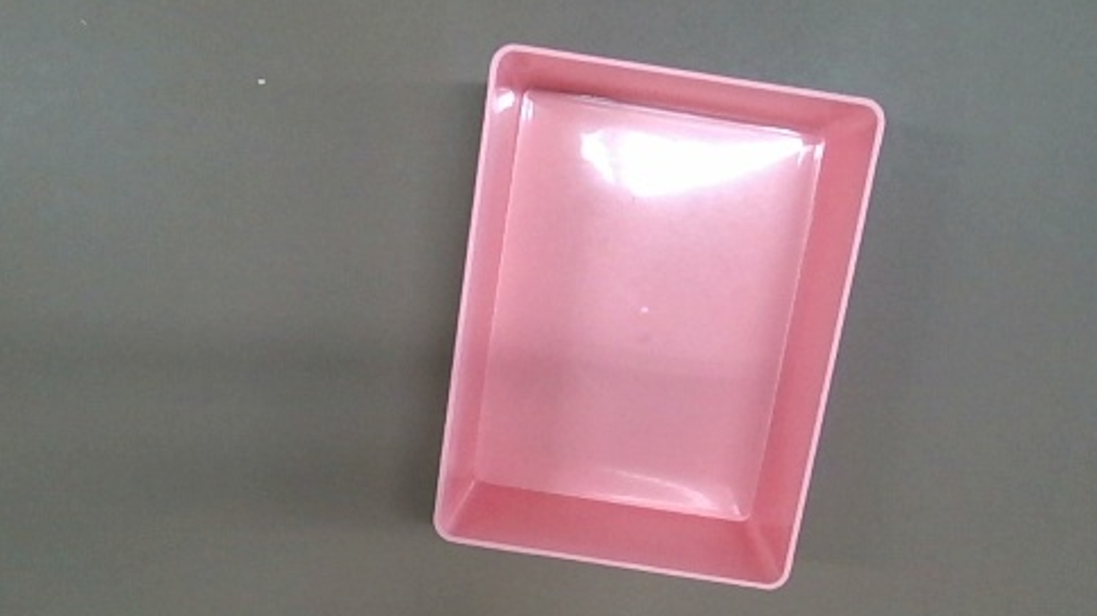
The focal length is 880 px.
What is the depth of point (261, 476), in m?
0.69
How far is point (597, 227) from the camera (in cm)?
64.1
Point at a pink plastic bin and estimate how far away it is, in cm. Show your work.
Pixel: (669, 220)
Edge pixels: (615, 564), (690, 73)
Apparent size = sqrt((690 - 615)^2 + (564 - 73)^2) = 497 px
Real size: about 32.5 cm
Distance = focal length * real size / apparent size = 880 * 32.5 / 497 = 57.5 cm
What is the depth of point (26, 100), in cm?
63.7
